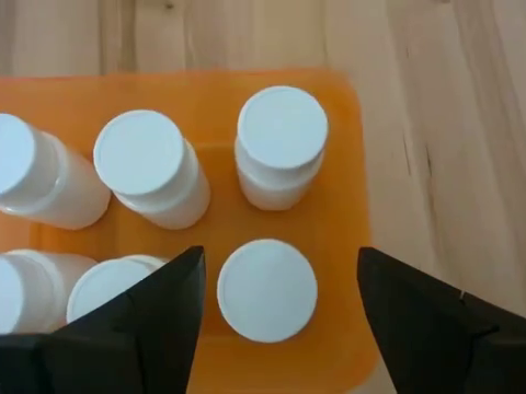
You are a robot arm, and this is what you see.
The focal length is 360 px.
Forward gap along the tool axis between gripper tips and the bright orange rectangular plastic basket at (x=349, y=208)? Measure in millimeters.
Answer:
98 millimeters ahead.
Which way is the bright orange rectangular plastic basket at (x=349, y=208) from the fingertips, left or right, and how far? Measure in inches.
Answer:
Roughly 1.9 inches right for the bright orange rectangular plastic basket at (x=349, y=208).
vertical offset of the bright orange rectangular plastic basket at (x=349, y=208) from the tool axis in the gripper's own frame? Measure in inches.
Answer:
The up/down offset of the bright orange rectangular plastic basket at (x=349, y=208) from the tool axis, in the gripper frame, is 0.8 inches down.
